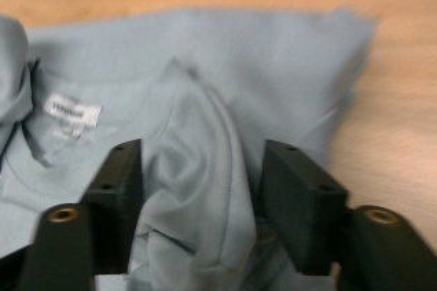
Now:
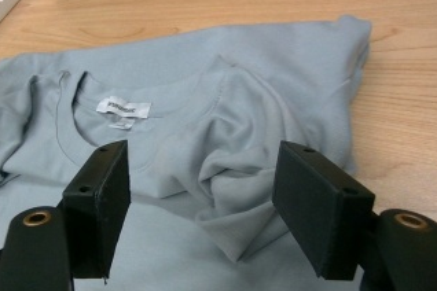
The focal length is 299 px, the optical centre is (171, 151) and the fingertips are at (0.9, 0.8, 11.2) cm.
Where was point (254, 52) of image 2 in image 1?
[220, 56]
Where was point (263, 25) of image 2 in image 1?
[237, 12]
